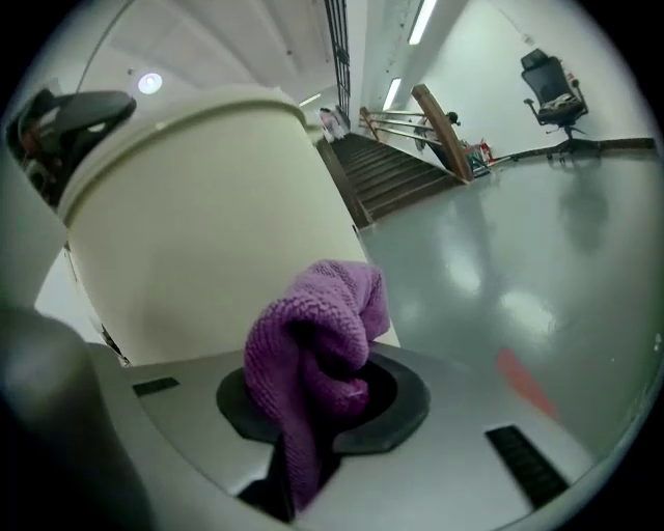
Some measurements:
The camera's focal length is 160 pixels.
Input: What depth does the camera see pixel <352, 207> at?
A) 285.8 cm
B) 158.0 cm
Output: B
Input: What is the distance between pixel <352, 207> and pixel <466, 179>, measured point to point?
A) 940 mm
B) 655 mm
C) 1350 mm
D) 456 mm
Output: C
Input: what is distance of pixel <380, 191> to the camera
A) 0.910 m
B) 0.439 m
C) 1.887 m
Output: C
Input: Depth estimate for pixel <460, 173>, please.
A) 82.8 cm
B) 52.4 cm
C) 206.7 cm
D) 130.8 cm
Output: D
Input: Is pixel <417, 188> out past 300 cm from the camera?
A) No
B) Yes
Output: A
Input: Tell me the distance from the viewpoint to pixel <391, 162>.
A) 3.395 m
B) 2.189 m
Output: B
